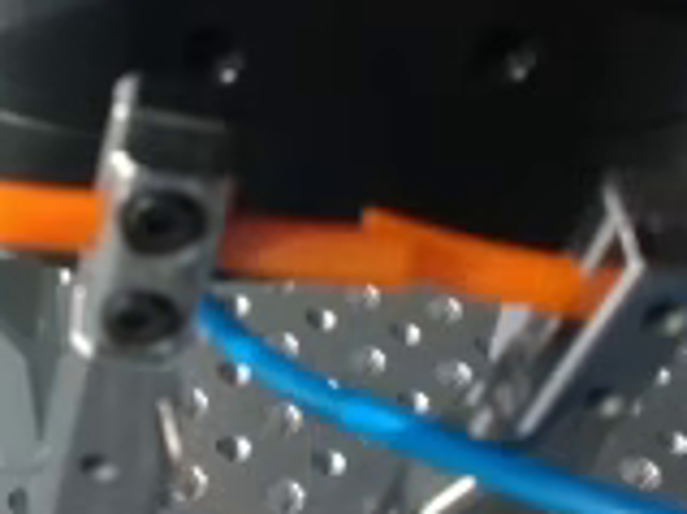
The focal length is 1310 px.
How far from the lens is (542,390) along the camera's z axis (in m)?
0.07

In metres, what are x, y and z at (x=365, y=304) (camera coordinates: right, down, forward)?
(0.005, 0.011, 0.301)

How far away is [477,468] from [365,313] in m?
0.22

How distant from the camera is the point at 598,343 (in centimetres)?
7.0

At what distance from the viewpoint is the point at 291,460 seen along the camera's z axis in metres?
0.26

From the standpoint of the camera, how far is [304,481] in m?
0.26

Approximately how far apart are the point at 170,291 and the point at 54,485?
0.02m

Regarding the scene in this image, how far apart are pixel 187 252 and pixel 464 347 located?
0.24 meters

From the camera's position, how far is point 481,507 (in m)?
0.08

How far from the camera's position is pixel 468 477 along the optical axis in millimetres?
79

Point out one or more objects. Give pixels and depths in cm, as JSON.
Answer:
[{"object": "clip", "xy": [304, 248], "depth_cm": 6.8}]

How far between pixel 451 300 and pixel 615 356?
0.24m

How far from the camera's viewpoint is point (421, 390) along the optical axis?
28.7cm

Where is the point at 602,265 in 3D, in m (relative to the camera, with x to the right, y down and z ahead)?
(0.013, 0.001, 0.069)

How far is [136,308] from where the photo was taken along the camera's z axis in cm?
6.7
